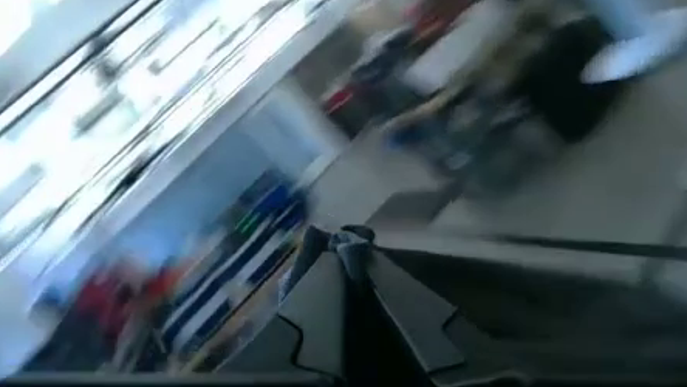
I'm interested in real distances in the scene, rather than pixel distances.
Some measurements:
Pixel (415, 297) and pixel (403, 332) are 1.2 centimetres apart.
The segment joining pixel (324, 262) and pixel (375, 273) has a length of 1.1 centimetres.
Pixel (415, 297) appears at a camera distance of 8.2 centimetres.
Between pixel (324, 262) and pixel (403, 332), the object deeper in the scene is pixel (324, 262).
The distance from pixel (418, 341) to pixel (438, 321) is 0.7 centimetres.
